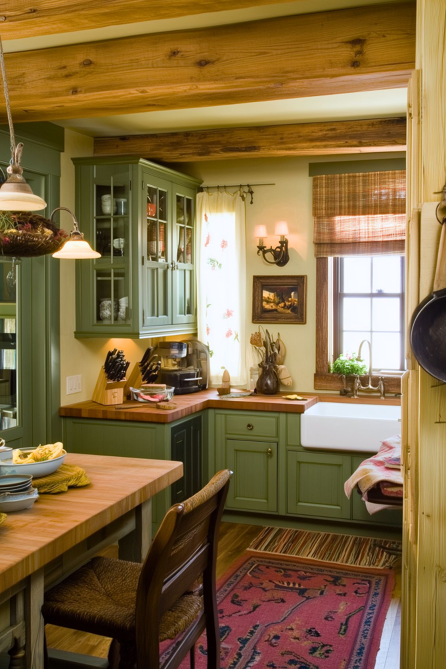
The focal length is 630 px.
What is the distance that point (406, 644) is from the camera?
205cm

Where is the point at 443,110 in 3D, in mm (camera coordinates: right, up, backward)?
(541, 548, -1551)

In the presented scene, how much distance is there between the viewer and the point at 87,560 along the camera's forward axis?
2.28 meters

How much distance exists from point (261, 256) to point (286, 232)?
32cm

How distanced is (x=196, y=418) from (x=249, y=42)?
250cm

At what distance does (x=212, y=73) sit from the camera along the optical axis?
2.77 m

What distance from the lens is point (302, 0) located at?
2.47 meters

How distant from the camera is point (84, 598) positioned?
208 centimetres

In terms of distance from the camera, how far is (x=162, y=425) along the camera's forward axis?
4.00 meters

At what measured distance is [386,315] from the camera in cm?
486

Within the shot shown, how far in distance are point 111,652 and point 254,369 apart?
274 cm

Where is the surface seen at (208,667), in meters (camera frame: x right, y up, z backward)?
(-0.05, -1.18, -2.25)

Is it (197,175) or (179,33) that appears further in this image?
(197,175)

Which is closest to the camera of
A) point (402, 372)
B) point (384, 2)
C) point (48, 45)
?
point (384, 2)

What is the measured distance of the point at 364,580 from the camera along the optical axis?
3602 mm

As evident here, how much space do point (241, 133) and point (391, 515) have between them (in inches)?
109

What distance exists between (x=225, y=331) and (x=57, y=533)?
3.28 m

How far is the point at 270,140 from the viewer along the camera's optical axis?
4355 millimetres

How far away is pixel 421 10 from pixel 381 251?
119 inches

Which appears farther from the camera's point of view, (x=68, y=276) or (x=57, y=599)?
(x=68, y=276)

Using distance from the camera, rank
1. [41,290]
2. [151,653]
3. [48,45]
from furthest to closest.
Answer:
[41,290] → [48,45] → [151,653]

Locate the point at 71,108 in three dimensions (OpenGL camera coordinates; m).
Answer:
(-0.77, 1.15, -3.21)

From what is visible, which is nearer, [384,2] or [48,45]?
[384,2]
